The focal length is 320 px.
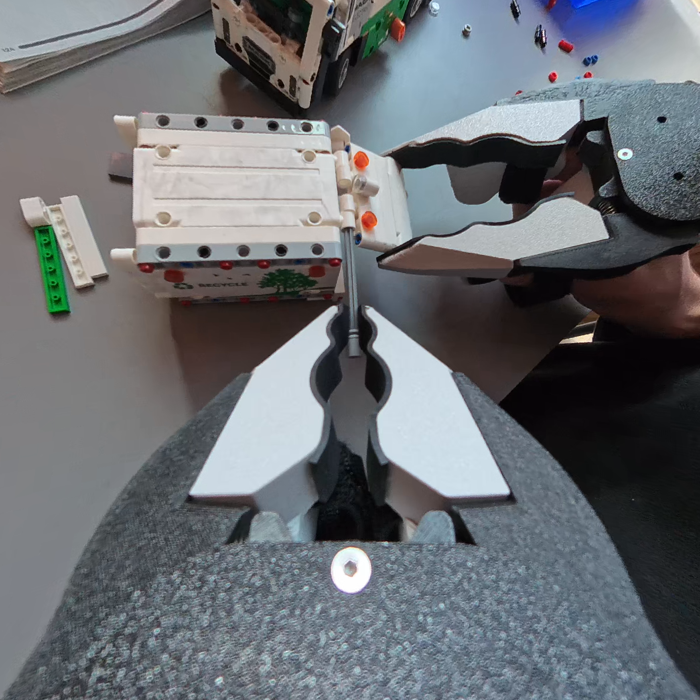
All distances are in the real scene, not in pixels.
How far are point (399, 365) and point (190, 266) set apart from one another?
10.0cm

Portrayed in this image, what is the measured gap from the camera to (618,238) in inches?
5.41

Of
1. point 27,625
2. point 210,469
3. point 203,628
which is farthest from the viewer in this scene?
point 27,625

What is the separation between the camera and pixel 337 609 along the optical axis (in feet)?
0.151

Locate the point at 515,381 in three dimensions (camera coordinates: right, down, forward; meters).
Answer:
(0.122, 0.024, 0.236)

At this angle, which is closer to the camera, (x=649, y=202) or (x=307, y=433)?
(x=307, y=433)

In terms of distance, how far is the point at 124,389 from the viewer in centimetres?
17.4

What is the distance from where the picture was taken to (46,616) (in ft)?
0.493

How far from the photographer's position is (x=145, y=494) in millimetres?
65

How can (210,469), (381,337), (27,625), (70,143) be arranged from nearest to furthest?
(210,469), (381,337), (27,625), (70,143)

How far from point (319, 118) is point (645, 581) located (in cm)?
33.8

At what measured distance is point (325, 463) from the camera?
0.073 meters

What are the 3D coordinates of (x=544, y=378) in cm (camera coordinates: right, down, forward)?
(16.1, 2.4, 26.5)

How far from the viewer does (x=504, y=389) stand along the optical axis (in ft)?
0.764

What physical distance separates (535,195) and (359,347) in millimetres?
145

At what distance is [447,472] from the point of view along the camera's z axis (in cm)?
6.8

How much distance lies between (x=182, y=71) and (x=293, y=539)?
0.933 ft

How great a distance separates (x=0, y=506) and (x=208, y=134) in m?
0.195

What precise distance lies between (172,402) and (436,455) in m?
0.157

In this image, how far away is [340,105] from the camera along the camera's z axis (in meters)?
0.239

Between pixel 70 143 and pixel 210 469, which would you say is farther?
pixel 70 143

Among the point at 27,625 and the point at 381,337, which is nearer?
the point at 381,337

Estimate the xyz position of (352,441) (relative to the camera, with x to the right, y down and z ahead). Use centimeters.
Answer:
(0.2, 5.7, 19.9)
